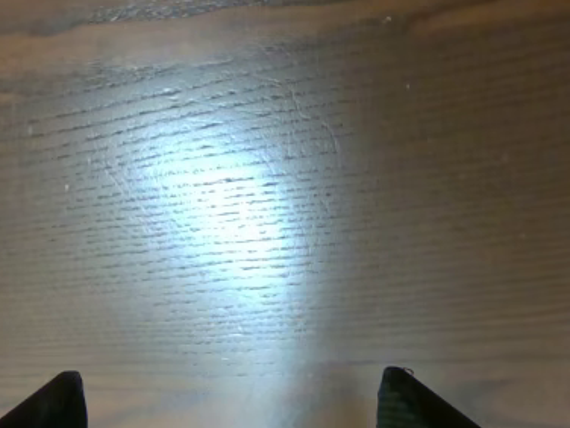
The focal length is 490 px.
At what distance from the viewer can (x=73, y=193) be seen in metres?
0.195

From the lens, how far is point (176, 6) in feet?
0.511

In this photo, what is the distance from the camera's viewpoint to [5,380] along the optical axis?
0.267 metres

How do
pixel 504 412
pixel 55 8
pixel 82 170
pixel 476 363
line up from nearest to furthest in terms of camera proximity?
pixel 55 8 → pixel 82 170 → pixel 476 363 → pixel 504 412

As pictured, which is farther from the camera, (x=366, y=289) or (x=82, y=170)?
(x=366, y=289)

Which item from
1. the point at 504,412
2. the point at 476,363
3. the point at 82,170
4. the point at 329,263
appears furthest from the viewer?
the point at 504,412

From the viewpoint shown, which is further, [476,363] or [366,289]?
[476,363]

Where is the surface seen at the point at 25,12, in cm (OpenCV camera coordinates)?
(-8.6, -6.7, 15.5)

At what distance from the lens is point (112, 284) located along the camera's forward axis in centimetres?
22.4

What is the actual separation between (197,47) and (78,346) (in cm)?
17.3

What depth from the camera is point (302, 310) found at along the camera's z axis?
233mm

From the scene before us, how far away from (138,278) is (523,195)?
0.164 metres

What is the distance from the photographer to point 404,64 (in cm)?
16.8

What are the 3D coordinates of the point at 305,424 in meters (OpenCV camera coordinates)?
(0.011, 0.123, 0.286)

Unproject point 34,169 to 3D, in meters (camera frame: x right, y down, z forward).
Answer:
(-0.101, -0.018, 0.188)

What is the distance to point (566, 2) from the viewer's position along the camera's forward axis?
0.521ft

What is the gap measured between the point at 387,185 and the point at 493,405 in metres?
0.156

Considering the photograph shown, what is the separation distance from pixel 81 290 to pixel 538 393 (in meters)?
0.239

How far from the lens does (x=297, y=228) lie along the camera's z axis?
206mm

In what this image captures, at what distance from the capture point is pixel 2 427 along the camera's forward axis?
66 mm

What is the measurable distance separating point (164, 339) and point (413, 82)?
0.167 meters

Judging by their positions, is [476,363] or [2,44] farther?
[476,363]

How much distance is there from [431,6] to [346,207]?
0.251 feet
